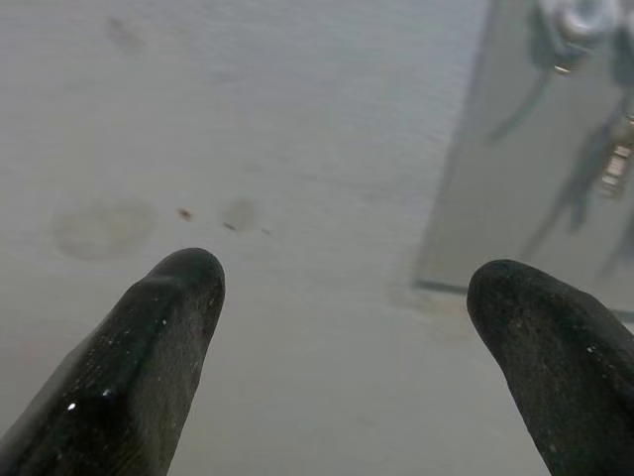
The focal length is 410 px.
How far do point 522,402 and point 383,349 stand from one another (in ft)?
0.907

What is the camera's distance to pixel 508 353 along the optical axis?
0.287ft

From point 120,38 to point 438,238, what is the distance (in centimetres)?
26.2

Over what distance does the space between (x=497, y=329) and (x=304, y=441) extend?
0.354 meters

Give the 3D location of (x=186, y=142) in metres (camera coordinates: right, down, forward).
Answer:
(-0.095, -0.069, 0.286)

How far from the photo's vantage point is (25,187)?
0.298 meters

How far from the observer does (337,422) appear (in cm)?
38.4

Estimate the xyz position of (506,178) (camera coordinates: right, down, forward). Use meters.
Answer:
(0.136, -0.045, 0.292)

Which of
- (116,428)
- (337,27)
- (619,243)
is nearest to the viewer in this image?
(116,428)

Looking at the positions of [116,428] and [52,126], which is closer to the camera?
[116,428]

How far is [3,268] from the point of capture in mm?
322

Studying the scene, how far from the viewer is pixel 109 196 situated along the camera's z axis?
30.1 cm

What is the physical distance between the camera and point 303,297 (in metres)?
0.331

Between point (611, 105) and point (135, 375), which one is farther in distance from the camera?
point (611, 105)

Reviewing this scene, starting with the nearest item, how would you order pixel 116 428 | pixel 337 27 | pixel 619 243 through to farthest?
pixel 116 428, pixel 337 27, pixel 619 243

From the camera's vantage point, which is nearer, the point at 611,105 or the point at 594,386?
the point at 594,386

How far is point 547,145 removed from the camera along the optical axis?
0.926 ft

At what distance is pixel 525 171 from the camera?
29.0 centimetres

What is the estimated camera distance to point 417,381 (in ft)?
1.195

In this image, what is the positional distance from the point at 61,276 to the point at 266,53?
9.43 inches

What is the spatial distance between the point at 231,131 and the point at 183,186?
0.182ft

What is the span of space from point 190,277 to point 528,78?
10.74 inches

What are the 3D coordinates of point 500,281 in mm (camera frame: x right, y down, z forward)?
(40, 9, 90)
